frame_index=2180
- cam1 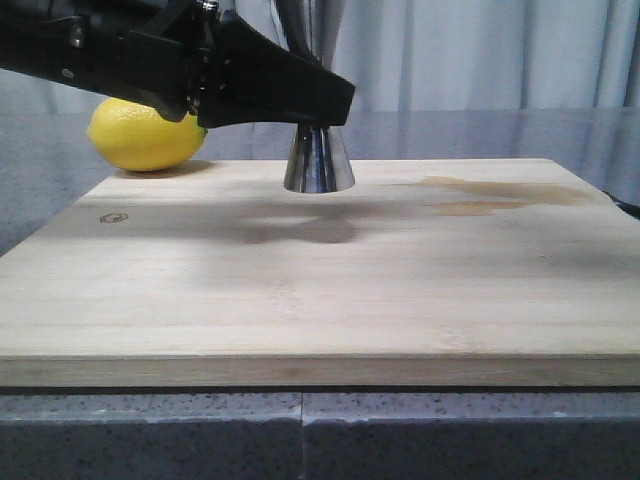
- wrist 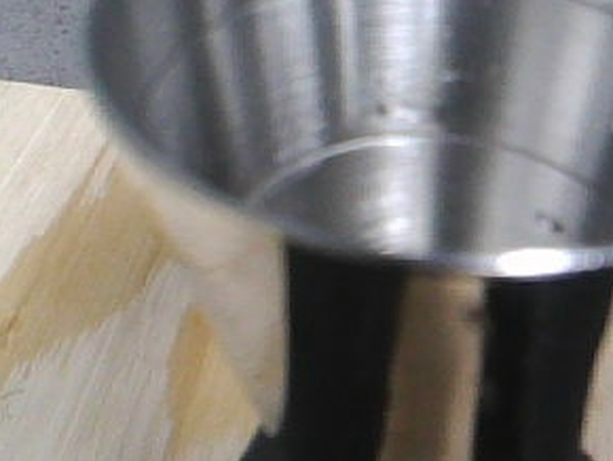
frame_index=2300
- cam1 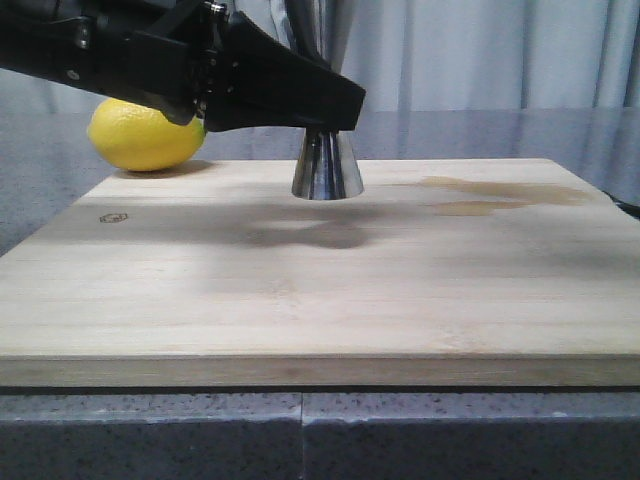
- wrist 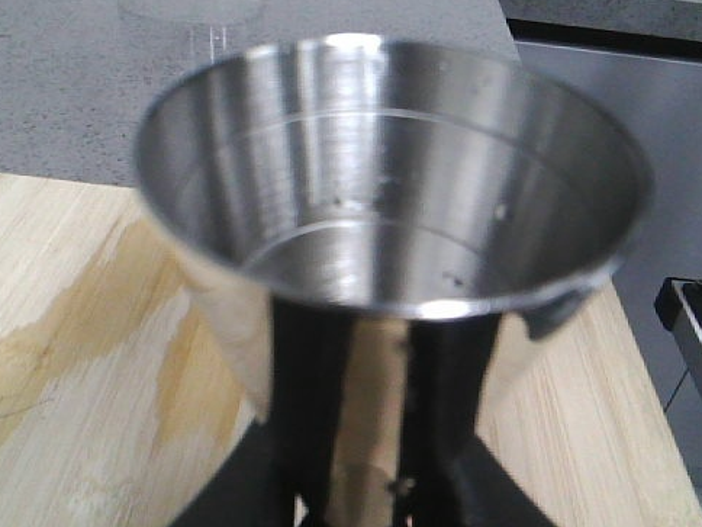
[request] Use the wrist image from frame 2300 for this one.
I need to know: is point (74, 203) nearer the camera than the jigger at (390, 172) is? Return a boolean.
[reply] False
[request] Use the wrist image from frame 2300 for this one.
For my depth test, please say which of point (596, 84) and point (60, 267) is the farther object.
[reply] Point (596, 84)
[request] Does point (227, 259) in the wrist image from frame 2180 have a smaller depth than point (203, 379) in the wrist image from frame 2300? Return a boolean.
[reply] True
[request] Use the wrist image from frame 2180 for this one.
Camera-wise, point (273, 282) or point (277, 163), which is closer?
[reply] Point (273, 282)
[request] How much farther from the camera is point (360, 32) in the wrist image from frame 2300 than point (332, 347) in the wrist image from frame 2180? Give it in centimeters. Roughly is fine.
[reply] 48 centimetres
